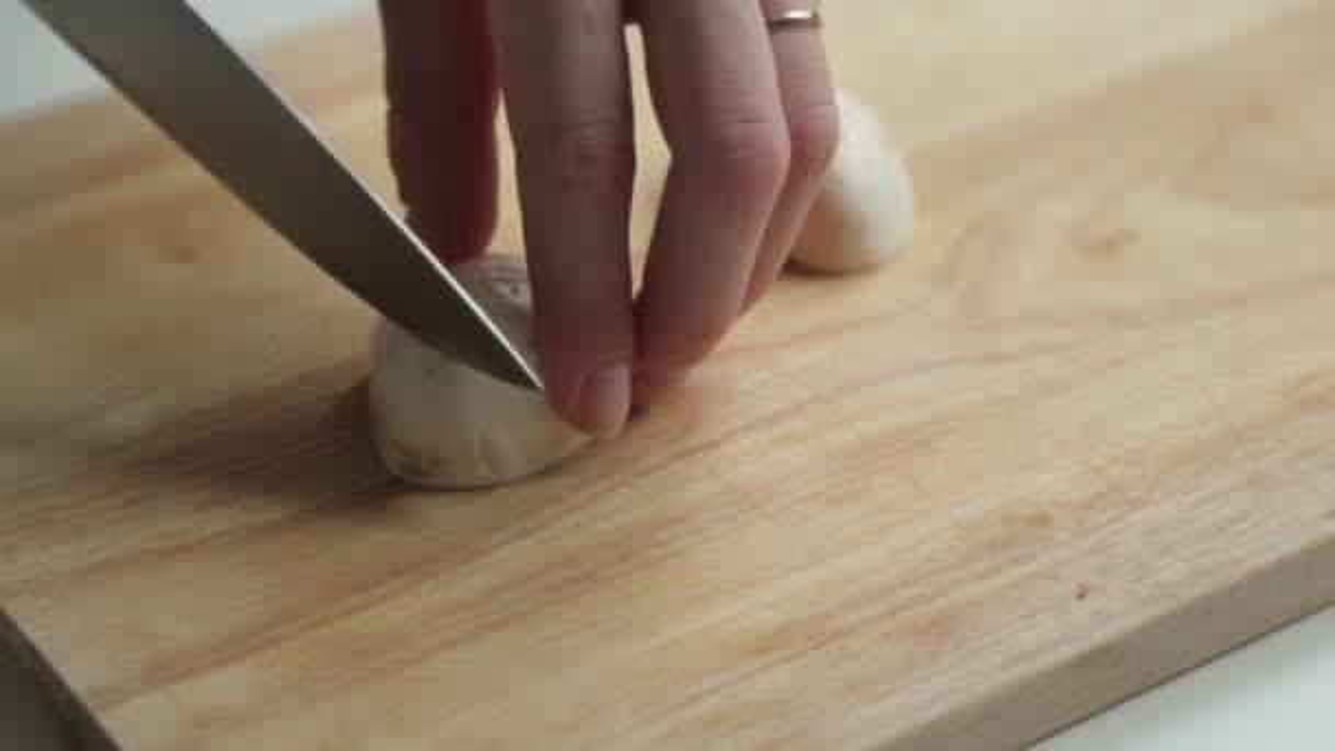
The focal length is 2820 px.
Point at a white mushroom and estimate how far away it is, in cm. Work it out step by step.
Pixel: (462, 398)
Opposite edges: (453, 486), (486, 255)
Span in the image = sqrt((486 - 453)^2 + (486 - 255)^2) = 233 px
True span: about 3.9 cm
Depth = focal length * true span / span in the image = 2820 * 3.9 / 233 = 47.2 cm
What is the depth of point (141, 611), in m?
0.453
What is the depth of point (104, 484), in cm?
47.9
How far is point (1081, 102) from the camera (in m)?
0.565
